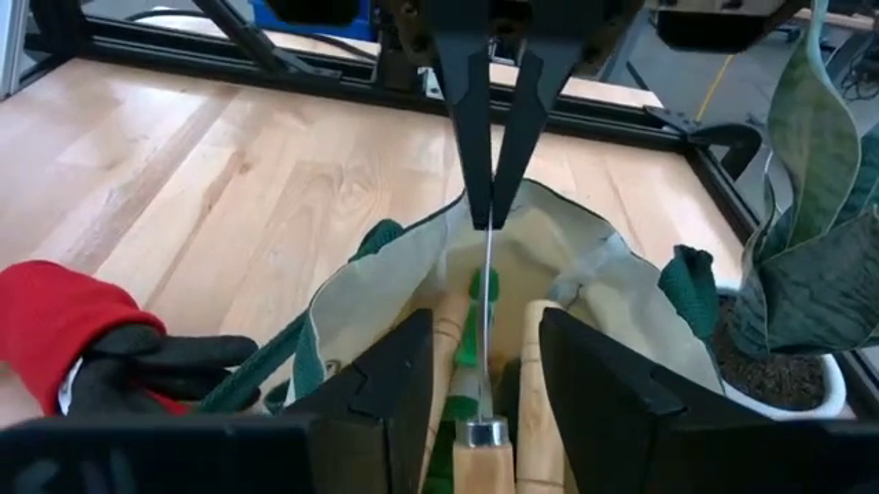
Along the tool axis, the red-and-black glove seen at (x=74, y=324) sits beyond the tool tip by 87 millimeters.
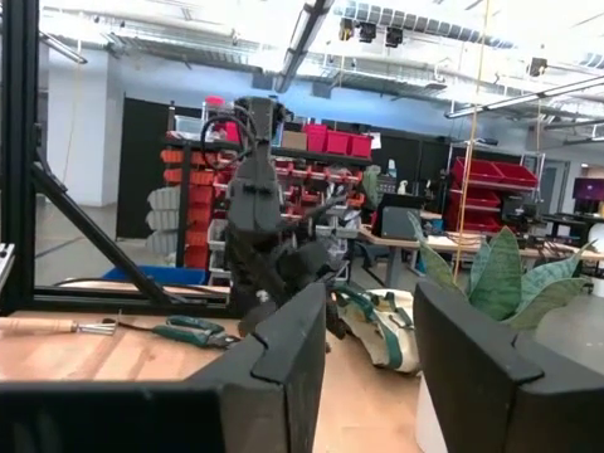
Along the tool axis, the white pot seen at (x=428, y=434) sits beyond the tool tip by 216 millimeters.
